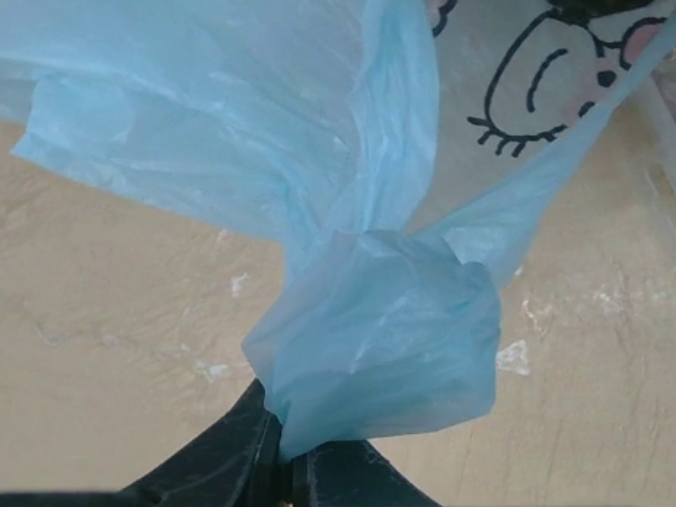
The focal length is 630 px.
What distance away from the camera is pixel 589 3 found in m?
0.156

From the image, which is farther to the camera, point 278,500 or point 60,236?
point 60,236

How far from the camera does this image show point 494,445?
30.2cm

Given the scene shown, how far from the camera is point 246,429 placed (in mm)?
99

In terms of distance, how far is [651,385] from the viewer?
0.283m

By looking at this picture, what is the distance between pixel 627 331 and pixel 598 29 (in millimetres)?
144

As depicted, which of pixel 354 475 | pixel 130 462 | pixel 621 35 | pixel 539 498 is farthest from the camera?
pixel 130 462

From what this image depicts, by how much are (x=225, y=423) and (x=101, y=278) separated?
229 mm

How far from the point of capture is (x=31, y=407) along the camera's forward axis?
1.097ft

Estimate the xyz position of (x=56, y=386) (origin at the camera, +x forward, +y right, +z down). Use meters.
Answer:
(0.328, -0.150, 0.071)

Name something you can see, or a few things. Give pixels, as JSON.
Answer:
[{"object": "bag", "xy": [379, 332]}]

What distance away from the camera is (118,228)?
301mm

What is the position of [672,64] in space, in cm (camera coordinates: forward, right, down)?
(24.5, 13.0, -7.3)

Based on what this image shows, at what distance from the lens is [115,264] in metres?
0.306

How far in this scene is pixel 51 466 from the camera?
342 millimetres

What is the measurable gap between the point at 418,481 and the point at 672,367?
13.1 centimetres

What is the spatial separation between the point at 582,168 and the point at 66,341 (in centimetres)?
26.3

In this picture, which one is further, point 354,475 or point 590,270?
point 590,270
